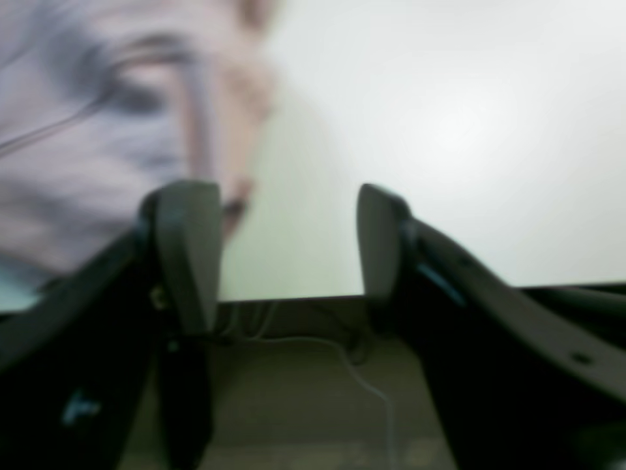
(1) Compute the depth of point <565, 211> in camera coordinates.
Solution: 0.224 meters
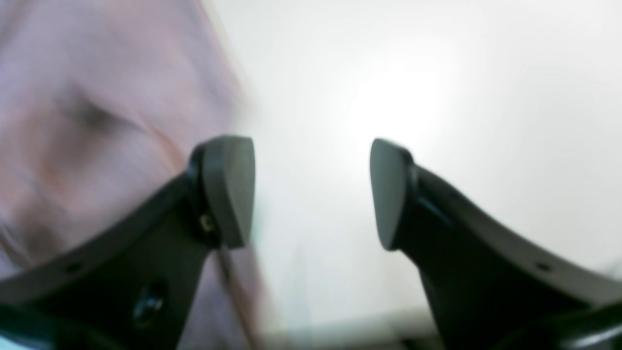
(2) Compute the depth of point <519, 163> in camera coordinates.
Solution: 0.233 meters
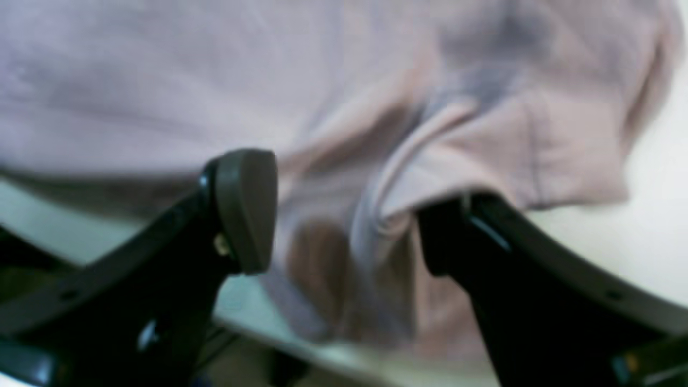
(3) Compute the depth of point <431, 35> in camera coordinates.
Solution: 0.136 meters
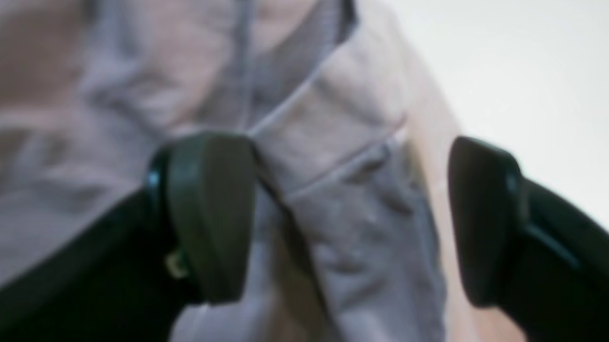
(4) Compute the depth of point <172, 83> in camera coordinates.
Solution: 0.130 meters
